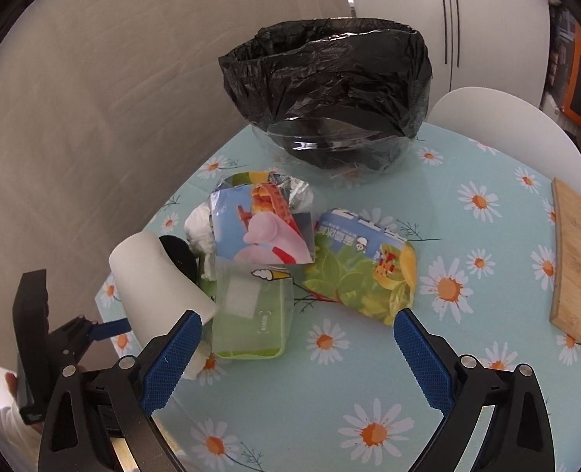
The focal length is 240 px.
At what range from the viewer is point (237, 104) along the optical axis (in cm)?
25.5

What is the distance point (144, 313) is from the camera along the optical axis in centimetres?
14.6

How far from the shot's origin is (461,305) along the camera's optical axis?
7.25 inches

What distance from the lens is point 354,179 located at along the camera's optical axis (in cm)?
30.7

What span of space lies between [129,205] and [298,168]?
0.462 metres

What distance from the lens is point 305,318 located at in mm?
225

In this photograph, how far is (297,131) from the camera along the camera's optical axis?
0.745 feet

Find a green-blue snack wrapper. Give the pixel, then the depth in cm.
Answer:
[366, 267], 19.8 cm

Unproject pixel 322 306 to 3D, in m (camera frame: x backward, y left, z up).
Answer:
(-0.227, -0.031, -0.069)

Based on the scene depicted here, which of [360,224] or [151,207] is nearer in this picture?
[360,224]

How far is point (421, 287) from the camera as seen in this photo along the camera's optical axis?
8.17 inches

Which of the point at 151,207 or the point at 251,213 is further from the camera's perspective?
the point at 151,207

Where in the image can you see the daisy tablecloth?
(474, 422)

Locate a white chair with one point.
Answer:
[509, 134]

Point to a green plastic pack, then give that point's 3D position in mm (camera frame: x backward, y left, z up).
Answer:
[253, 317], at (-200, 33, -72)

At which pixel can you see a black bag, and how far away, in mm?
(335,100), 169 mm

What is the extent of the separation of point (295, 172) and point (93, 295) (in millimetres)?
634

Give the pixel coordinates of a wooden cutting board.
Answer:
(580, 270)

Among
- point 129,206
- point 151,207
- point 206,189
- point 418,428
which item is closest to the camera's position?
point 418,428

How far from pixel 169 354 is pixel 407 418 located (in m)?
0.200

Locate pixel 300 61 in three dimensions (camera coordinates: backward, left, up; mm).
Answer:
(-155, -7, 141)

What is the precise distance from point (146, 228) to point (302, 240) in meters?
0.337

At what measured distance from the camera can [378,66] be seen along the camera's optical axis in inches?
5.74
